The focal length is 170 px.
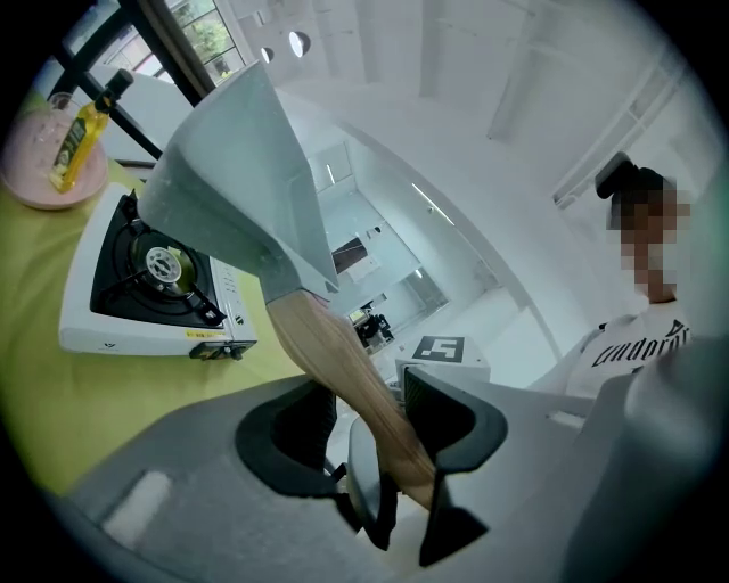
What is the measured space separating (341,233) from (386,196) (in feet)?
4.542

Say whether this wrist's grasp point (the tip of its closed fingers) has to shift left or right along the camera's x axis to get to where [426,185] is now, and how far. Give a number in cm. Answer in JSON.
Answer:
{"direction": "right", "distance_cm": 58.8}

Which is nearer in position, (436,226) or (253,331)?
(253,331)

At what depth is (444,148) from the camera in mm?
1558

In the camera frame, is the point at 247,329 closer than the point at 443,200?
Yes

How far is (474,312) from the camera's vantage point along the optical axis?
8.153 ft

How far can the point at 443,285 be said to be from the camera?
3233 mm

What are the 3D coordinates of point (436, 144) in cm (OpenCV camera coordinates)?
(81.1, -168.9, 158.3)

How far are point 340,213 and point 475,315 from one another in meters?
3.515

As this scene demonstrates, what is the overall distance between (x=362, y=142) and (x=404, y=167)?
2.913 ft

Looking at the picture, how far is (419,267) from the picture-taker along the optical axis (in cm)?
341.8

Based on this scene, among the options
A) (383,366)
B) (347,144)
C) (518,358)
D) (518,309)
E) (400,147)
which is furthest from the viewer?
(347,144)

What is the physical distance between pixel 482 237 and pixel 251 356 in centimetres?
172.9

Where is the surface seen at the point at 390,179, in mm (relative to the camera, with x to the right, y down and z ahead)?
(482, -2322, 3296)

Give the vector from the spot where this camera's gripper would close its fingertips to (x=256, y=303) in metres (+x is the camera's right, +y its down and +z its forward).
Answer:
(-0.392, 0.001, 0.427)

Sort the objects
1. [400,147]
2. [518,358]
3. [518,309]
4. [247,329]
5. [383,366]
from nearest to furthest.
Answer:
[247,329] < [518,358] < [518,309] < [400,147] < [383,366]

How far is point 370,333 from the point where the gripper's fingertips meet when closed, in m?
6.837

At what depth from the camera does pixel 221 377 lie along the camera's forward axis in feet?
0.854

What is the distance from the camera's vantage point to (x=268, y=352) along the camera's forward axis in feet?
1.450

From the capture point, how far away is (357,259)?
1518mm

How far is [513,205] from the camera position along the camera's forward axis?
1.334 metres

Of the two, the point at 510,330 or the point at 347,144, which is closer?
the point at 510,330

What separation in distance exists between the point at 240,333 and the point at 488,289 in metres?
3.788

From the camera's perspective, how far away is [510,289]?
132.4 cm

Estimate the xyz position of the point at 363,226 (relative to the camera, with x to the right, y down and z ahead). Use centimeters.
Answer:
(-7.9, -139.3, 372.7)

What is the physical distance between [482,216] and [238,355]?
1.856m

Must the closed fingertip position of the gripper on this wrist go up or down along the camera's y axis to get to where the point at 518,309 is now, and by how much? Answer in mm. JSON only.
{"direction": "down", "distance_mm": 143}
